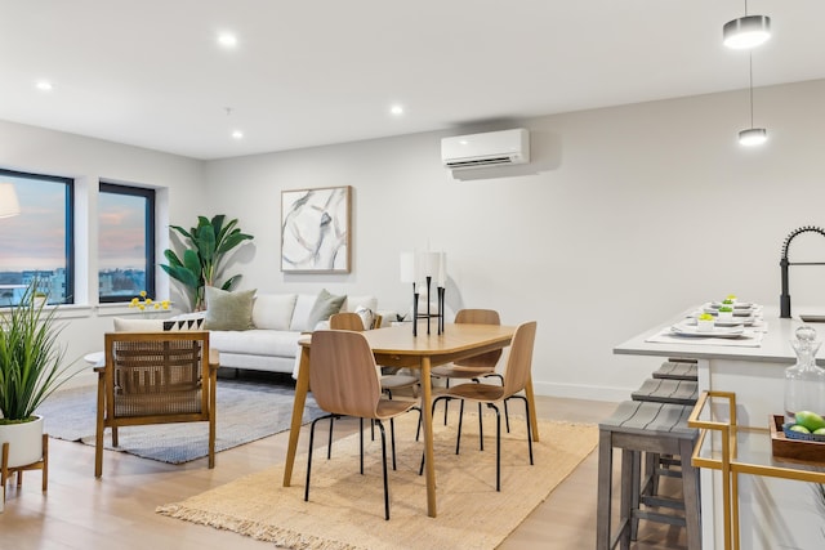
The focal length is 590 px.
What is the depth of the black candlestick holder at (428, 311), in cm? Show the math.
Endpoints: (428, 275), (428, 335)
Actual size ≈ 35.9 cm
Apparent size = 335 - 275 = 60 px
Distance = focal length * actual size / apparent size = 590 * 35.9 / 60 = 353.0 cm
